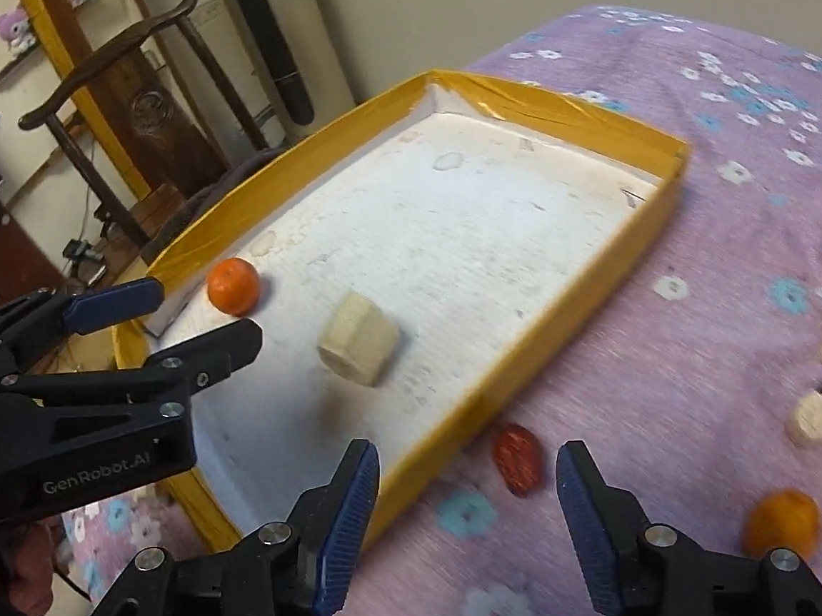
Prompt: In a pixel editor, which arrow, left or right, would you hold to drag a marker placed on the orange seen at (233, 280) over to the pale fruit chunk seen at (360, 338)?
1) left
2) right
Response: 2)

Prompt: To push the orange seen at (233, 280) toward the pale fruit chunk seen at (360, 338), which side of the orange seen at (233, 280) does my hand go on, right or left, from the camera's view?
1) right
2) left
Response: 2)

